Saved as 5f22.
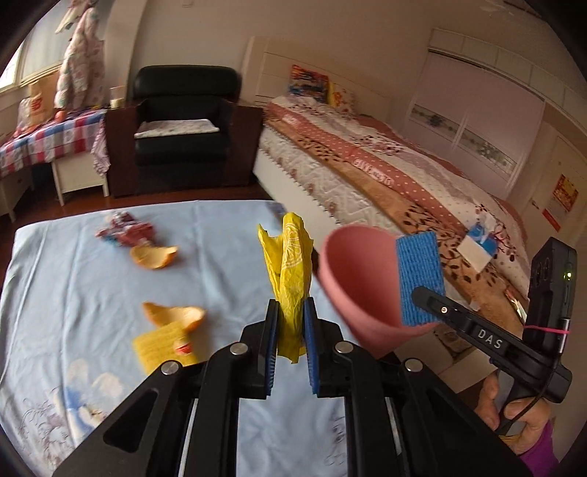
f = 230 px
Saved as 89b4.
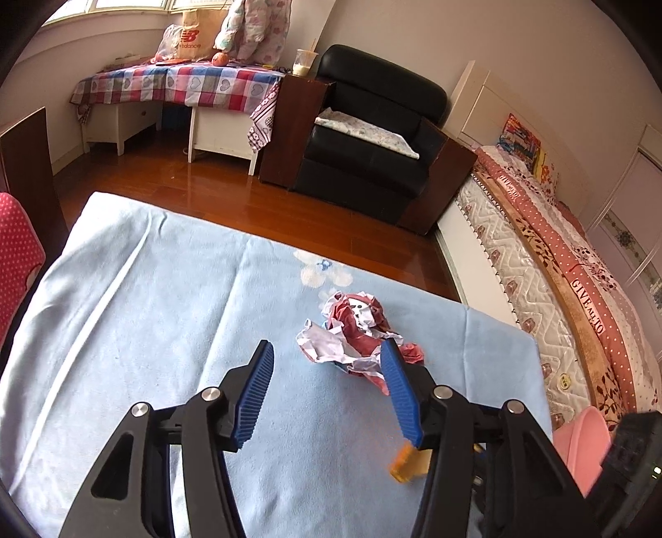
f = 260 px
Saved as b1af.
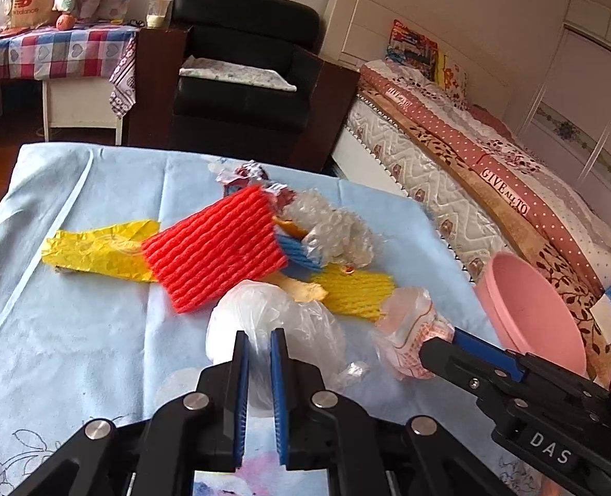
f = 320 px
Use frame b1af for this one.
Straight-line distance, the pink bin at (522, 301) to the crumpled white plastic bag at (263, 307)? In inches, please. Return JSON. {"estimate_in": 19.8}
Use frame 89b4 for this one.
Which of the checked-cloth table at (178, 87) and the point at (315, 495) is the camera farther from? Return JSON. {"estimate": "checked-cloth table at (178, 87)"}
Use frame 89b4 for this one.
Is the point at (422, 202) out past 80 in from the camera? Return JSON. {"estimate": false}
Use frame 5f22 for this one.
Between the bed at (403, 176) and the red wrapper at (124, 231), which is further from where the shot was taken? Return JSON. {"estimate": "bed"}
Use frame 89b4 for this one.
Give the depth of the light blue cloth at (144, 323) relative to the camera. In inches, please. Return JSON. {"estimate_in": 5.3}
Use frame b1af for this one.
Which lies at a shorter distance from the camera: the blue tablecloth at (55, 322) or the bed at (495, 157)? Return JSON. {"estimate": "blue tablecloth"}
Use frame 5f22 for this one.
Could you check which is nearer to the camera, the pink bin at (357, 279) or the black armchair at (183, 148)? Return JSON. {"estimate": "pink bin"}
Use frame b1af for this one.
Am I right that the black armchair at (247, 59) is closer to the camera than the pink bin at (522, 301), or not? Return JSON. {"estimate": false}
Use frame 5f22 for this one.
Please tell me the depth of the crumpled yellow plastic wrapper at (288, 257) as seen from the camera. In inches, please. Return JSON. {"estimate_in": 4.8}
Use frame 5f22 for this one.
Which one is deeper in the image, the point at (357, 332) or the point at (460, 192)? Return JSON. {"estimate": "point at (460, 192)"}
